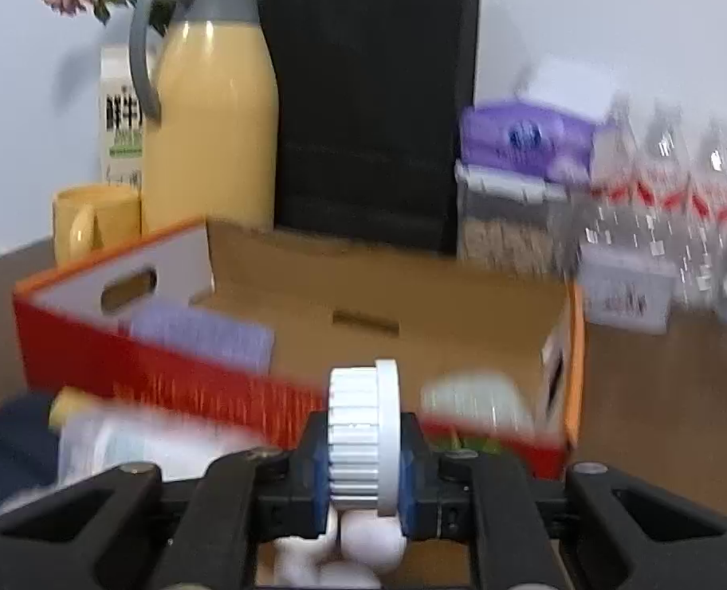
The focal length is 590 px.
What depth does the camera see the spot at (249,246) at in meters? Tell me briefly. Estimated at 0.517 m.
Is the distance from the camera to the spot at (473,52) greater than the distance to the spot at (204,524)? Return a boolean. true
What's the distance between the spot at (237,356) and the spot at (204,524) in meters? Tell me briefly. Straight line: 0.345 m.
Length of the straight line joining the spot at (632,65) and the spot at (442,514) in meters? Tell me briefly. Somewhere around 0.655 m.
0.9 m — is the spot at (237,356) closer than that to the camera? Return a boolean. true
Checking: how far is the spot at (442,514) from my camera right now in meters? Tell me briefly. Its depth is about 0.091 m.
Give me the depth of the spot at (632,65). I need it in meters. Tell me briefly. The camera is 0.594 m from the spot at (632,65).
